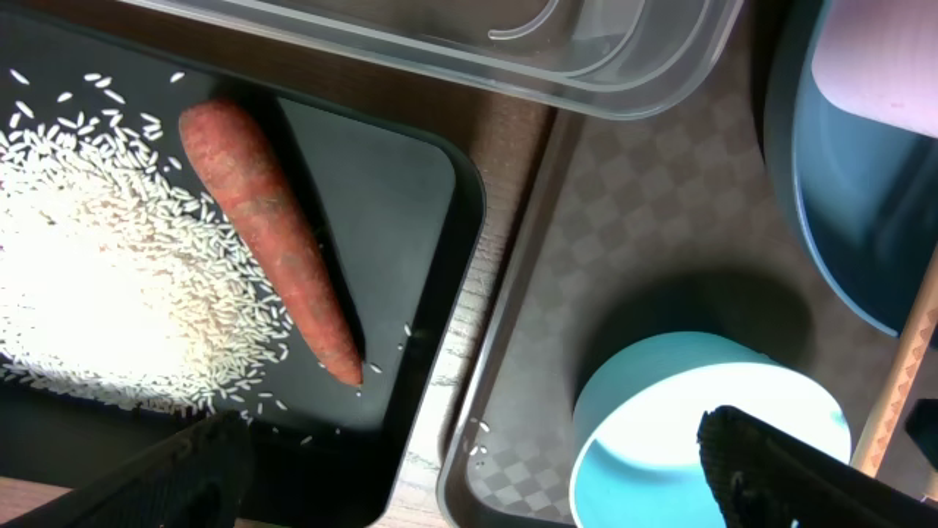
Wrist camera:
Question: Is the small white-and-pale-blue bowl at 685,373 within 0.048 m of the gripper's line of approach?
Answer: no

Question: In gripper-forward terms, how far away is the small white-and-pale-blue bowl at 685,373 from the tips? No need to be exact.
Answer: approx. 0.07 m

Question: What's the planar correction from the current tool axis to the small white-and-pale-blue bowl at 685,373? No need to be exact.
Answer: 0.08 m to the right and 0.04 m down

